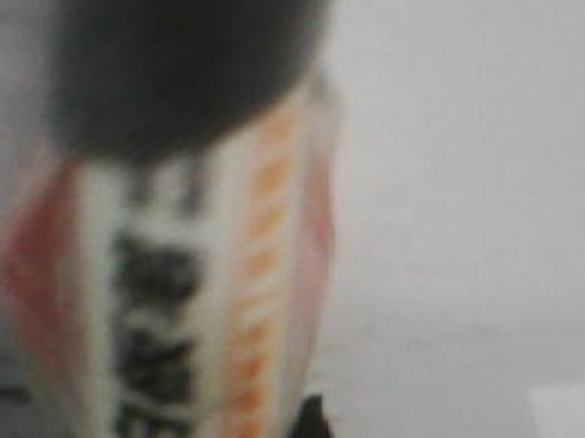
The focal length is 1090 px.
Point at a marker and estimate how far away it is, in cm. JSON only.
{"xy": [168, 226], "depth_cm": 8.1}
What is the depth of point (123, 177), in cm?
8.1
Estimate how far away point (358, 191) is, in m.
0.105
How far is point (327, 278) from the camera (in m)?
0.109
